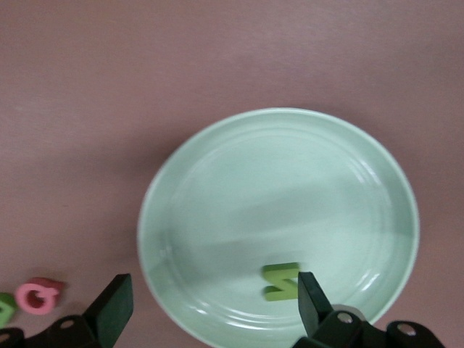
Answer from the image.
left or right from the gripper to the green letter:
right
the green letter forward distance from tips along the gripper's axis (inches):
2.3
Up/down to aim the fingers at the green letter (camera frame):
down
